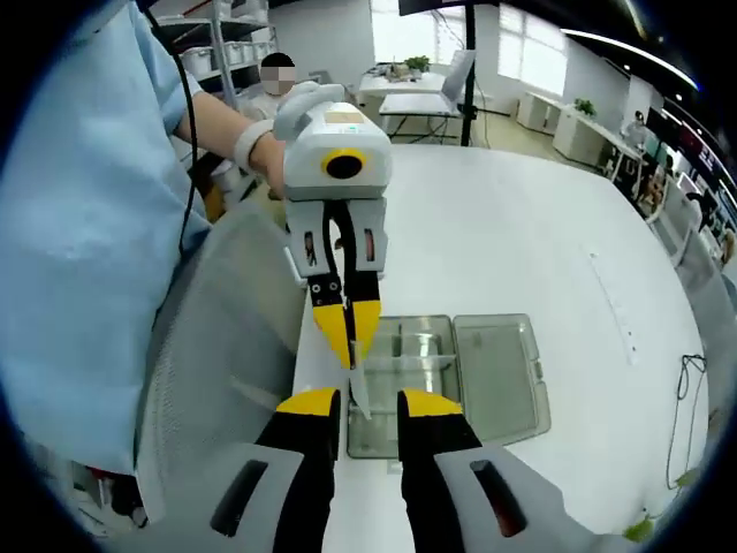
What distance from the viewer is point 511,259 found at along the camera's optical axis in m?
0.38

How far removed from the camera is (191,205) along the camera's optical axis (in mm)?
203

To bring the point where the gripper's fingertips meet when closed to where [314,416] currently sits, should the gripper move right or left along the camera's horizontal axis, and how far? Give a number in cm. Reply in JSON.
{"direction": "left", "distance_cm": 2.4}

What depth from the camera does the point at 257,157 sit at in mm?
207

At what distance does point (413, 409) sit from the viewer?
85 mm

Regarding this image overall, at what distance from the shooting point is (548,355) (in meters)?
0.27

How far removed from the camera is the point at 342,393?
0.895 feet

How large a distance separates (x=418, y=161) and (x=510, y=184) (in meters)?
0.26

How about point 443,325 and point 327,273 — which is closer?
point 327,273

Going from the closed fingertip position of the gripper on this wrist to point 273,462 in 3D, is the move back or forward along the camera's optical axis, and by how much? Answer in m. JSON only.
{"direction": "back", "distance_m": 0.075}

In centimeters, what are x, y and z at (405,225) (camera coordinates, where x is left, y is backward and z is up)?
(-6.8, -44.2, 10.5)

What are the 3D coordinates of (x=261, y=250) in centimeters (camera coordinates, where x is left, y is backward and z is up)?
(15.3, -32.2, 4.5)

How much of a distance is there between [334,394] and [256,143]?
243 millimetres

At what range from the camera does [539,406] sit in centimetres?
21.0

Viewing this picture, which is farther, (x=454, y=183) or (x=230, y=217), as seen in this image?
(x=454, y=183)

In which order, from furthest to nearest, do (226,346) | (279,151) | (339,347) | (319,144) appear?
1. (226,346)
2. (279,151)
3. (339,347)
4. (319,144)

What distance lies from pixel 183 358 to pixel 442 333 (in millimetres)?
307

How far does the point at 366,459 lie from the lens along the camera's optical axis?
18.9cm

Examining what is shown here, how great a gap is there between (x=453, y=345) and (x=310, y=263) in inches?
7.36

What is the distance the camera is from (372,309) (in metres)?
0.17

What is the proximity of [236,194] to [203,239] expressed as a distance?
1950mm

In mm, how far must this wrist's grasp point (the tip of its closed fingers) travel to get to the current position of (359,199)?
139

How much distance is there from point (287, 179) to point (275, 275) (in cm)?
22.3

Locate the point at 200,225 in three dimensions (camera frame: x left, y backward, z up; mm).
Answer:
(202, -236, 68)

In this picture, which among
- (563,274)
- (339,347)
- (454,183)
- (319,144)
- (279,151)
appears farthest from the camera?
(454,183)

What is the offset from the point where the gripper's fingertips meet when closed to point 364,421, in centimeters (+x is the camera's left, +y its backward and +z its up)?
(1.0, -12.4, -9.9)
